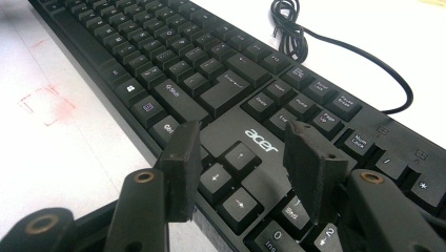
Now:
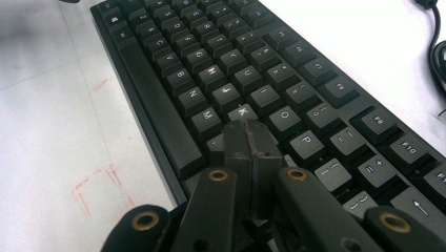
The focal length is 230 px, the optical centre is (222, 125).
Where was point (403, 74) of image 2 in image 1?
[257, 19]
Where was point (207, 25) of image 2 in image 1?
out of view
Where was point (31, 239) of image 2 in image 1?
out of view
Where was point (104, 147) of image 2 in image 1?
[44, 76]
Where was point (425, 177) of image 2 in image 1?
[249, 49]
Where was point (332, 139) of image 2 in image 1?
[198, 39]
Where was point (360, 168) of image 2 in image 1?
[213, 49]
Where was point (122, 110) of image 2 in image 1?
[58, 55]
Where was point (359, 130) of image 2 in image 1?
[217, 37]
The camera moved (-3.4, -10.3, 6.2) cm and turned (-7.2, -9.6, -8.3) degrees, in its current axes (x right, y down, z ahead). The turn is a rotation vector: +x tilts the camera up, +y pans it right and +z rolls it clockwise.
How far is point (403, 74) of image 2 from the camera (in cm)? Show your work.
Match in image 1: (257, 19)
Lens distortion: small
Corrected for the turn = (257, 19) rotated by (7.2, 9.6, 8.3) degrees = (321, -15)
Parallax in y = -15 - 74 = -89 px
Pixels from centre = -15 - 125 = -140 px
Depth = (focal length * move down - pixels from centre * move ahead) / parallax = (230 * (-10.3) - (-140) * 6.2) / (-89) = (-2369 - (-868)) / (-89) = -1501 / (-89) = 16.9 cm
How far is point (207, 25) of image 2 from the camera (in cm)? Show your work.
Match in image 1: out of view, so can't triangulate
Estimated depth ≈ 17.4 cm
